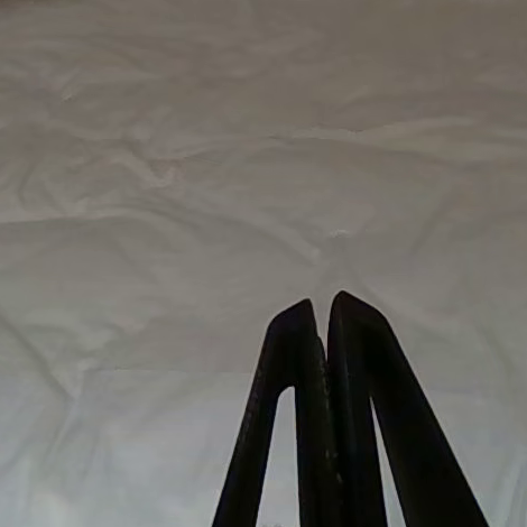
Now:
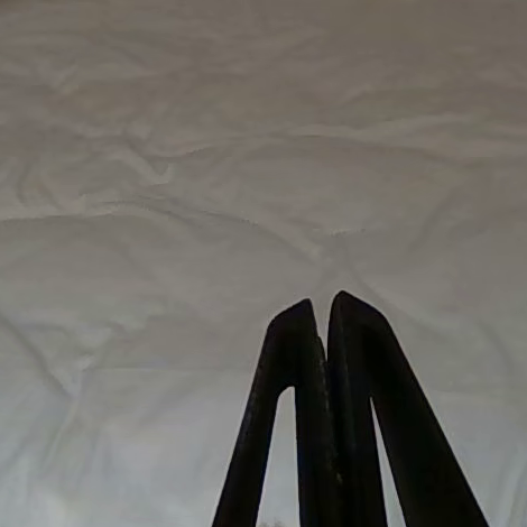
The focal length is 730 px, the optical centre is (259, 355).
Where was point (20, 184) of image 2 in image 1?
[21, 187]
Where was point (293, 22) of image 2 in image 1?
[293, 26]
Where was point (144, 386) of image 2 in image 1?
[144, 387]
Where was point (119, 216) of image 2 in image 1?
[119, 219]
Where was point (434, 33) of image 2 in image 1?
[433, 36]
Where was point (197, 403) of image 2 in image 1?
[197, 404]
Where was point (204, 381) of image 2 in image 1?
[204, 383]
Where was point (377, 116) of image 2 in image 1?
[376, 119]
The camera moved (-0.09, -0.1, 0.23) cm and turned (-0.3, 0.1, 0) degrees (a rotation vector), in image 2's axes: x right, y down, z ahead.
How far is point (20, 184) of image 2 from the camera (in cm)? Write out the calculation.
Same point in image 1: (21, 187)
Lens distortion: small
Corrected for the turn = (21, 187) rotated by (0.3, -0.1, 0) degrees = (19, 183)
Parallax in x = 19 - 20 = -1 px, too small to triangulate
Depth by eye: about 65.3 cm
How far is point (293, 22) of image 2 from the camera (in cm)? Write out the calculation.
Same point in image 1: (293, 26)
Lens distortion: small
Corrected for the turn = (293, 26) rotated by (0.3, -0.1, 0) degrees = (292, 21)
Parallax in x = 292 - 293 = -1 px, too small to triangulate
Depth by eye: about 93.1 cm
